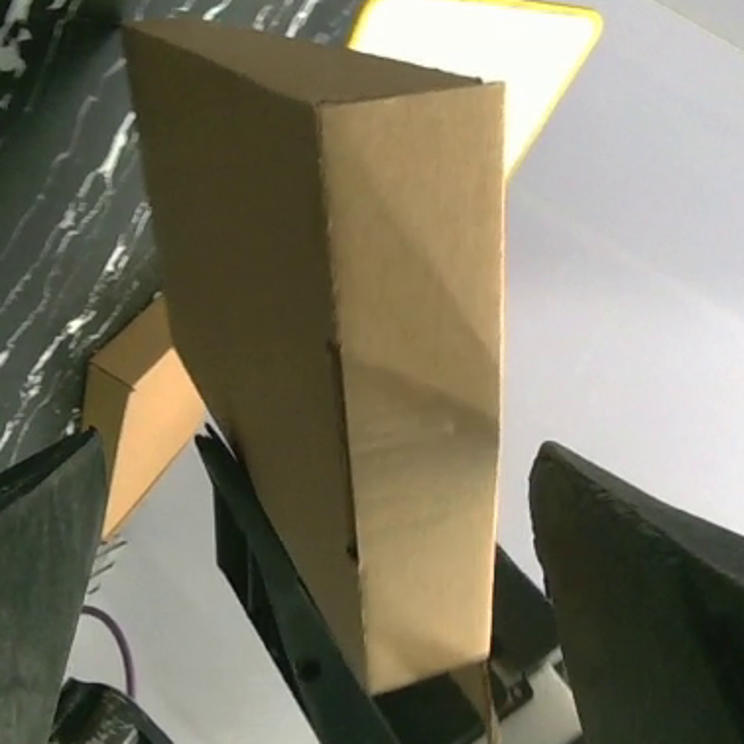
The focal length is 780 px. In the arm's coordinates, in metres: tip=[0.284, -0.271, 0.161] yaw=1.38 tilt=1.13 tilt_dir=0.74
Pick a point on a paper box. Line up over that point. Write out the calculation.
Paper box: at (325, 180)
Where the gripper would land: (313, 455)
Offset right in the picture ≈ 0.039 m
Offset up in the picture ≈ 0.030 m
Picture right, in the arm's axes = (cos(yaw), sin(yaw)) = (cos(1.38), sin(1.38)) = (0.190, 0.982)
Picture up, in the arm's axes = (-sin(yaw), cos(yaw)) = (-0.982, 0.190)
Move = offset right × picture right + offset up × picture up = 0.039 × (0.190, 0.982) + 0.030 × (-0.982, 0.190) = (-0.022, 0.044) m
Goal = tip + move = (0.284, -0.271) + (-0.022, 0.044) = (0.262, -0.227) m
Length of the move = √((-0.022)² + 0.044²) = 0.049 m
Lined up already (within 0.02 m)? 0.049 ≥ 0.02, so no
